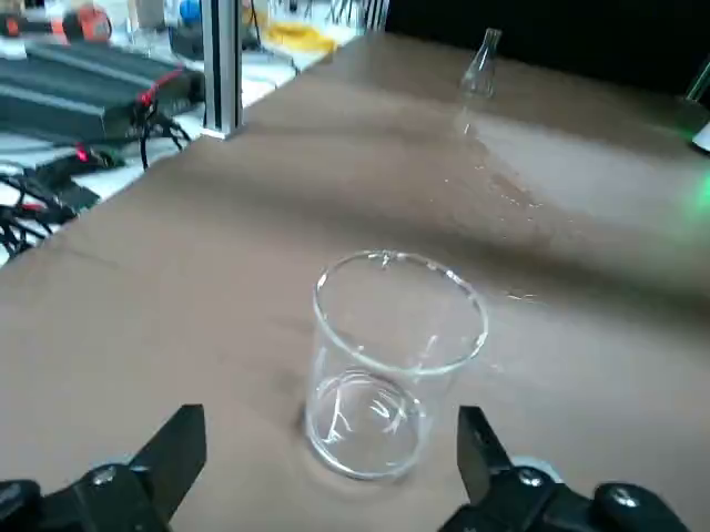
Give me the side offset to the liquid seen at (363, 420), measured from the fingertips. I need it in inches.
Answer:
Right: 0.4 in.
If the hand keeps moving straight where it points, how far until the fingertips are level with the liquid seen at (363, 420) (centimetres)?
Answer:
12.1 cm.
